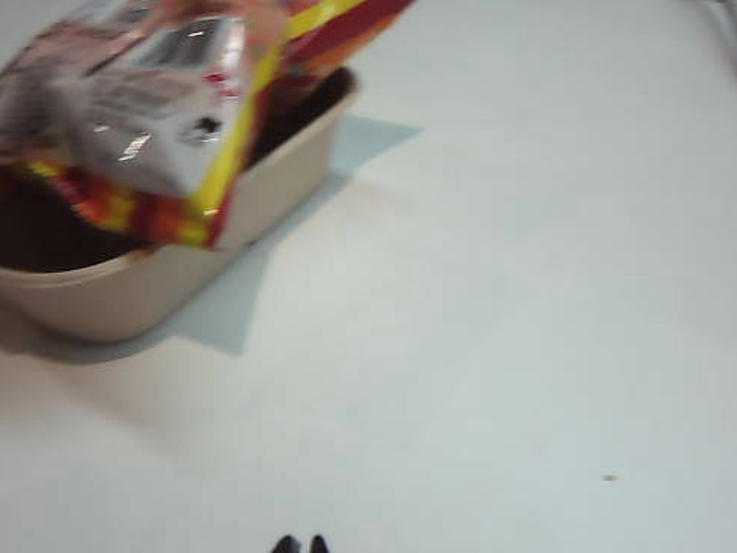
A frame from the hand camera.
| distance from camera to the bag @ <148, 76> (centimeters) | 22 |
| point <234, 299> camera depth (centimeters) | 28 |
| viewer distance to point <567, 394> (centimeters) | 24 |
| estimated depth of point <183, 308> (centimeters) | 28 |
